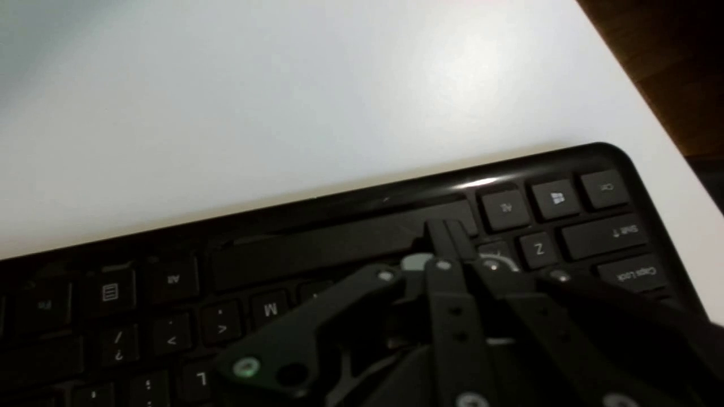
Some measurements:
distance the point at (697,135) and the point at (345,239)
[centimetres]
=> 123.7 centimetres
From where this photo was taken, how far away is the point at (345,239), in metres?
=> 0.173 metres
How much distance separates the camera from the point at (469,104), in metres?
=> 0.212 metres
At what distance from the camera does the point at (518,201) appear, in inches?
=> 7.2 inches
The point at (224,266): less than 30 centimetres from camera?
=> yep
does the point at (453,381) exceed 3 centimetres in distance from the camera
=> yep
